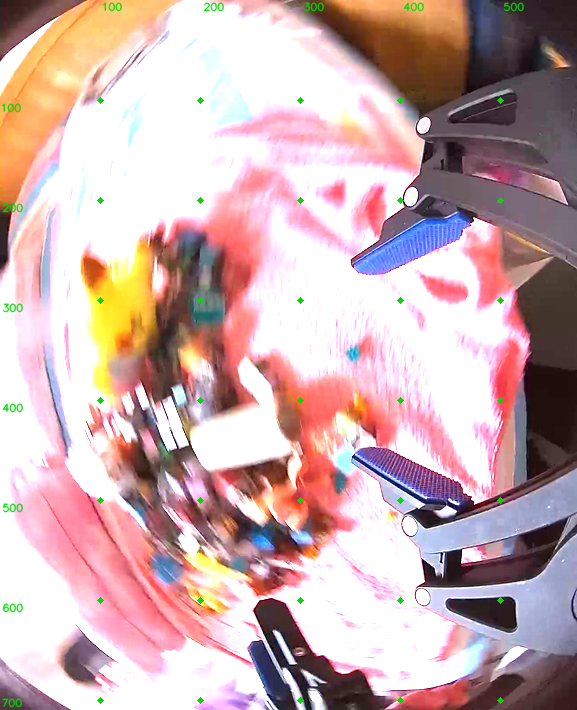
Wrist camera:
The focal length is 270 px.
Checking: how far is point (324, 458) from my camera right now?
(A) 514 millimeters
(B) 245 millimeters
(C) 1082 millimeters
B
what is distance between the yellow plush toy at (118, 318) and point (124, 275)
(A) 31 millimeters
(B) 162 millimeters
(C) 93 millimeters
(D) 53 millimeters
D
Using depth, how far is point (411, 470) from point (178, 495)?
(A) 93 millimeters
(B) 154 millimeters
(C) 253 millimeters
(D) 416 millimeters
C
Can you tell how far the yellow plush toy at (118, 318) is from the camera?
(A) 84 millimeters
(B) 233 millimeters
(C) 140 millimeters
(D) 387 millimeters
B
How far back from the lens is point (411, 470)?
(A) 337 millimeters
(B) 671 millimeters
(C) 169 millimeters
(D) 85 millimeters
D
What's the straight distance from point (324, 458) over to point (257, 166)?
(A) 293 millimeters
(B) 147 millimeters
A
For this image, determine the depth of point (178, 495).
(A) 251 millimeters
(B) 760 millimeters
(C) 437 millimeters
A
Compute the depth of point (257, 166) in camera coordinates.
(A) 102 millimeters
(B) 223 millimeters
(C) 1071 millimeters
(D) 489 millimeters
B
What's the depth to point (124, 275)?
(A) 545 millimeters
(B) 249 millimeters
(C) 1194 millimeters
B
